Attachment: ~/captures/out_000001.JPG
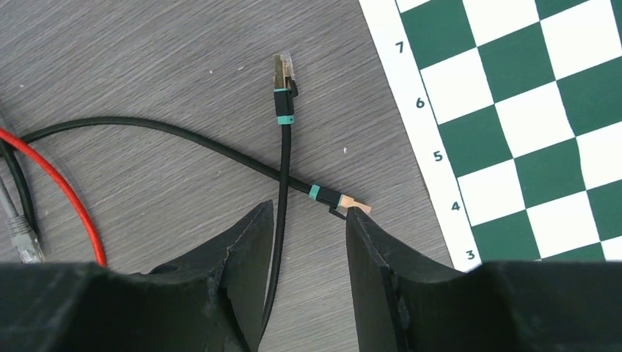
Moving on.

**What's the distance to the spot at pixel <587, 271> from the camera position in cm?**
approx. 3.4 cm

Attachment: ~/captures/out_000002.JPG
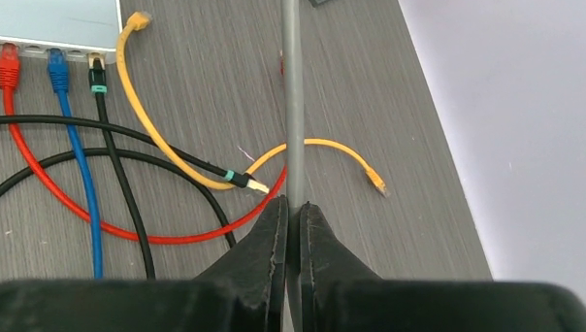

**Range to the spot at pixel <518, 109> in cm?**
approx. 53.6 cm

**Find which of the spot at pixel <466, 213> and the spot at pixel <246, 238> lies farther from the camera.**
the spot at pixel <466, 213>

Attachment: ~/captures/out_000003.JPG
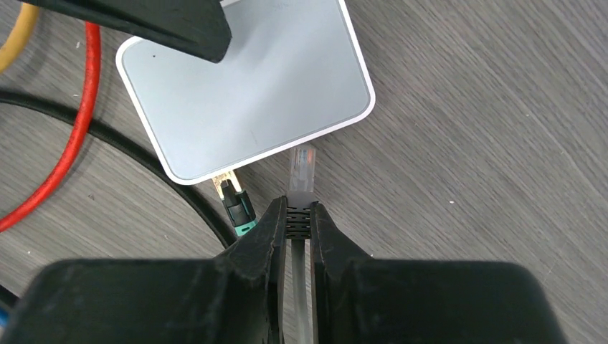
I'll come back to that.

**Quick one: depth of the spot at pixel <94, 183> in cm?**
approx. 16.9 cm

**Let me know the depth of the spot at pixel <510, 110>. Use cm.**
approx. 17.6 cm

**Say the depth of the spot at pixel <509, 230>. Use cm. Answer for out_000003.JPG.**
approx. 19.5 cm

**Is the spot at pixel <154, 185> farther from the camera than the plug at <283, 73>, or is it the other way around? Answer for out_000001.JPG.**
the spot at pixel <154, 185>

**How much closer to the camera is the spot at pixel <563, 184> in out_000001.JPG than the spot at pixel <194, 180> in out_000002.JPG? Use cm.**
16.9 cm

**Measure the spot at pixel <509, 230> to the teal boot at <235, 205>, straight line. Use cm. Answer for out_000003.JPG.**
approx. 17.1 cm

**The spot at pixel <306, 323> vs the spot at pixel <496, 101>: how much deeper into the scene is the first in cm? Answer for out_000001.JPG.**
approx. 4.8 cm

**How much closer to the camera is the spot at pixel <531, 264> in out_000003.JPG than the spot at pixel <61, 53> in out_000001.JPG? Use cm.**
3.1 cm

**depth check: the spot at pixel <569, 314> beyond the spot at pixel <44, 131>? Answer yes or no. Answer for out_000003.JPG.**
yes

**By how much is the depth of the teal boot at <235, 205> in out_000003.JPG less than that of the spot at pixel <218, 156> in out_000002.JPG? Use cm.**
23.9 cm

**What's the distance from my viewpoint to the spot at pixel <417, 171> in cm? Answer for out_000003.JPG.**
approx. 18.1 cm

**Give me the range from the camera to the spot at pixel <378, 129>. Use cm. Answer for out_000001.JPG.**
approx. 21.5 cm

